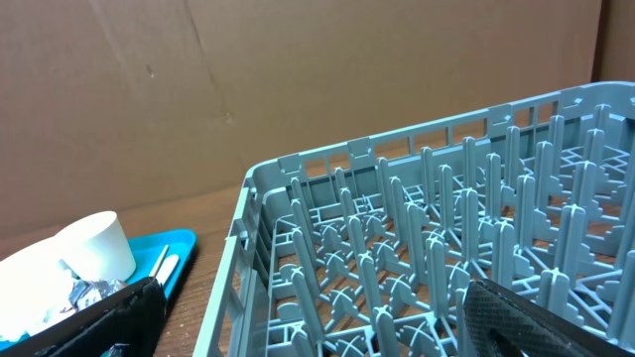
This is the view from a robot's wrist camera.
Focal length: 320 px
left/right shift for the cup at pixel (97, 257): Left by 10.8 inches
the teal tray at pixel (180, 238) from gripper fingertips: 17.2 inches
the cup at pixel (97, 257) approach-axis distance ahead of gripper: 9.9 inches
